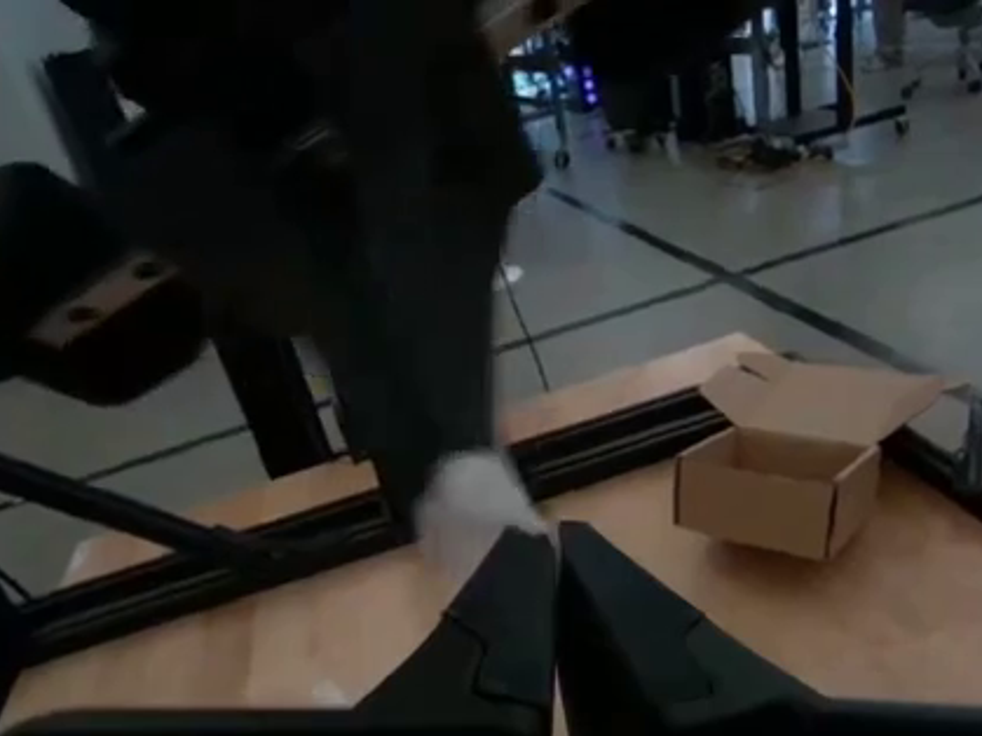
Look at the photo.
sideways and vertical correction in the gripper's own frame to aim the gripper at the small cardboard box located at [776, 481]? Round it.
18 centimetres to the right and 14 centimetres down
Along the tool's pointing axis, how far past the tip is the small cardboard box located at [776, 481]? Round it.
About 34 centimetres
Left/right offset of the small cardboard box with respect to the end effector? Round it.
18 centimetres to the right
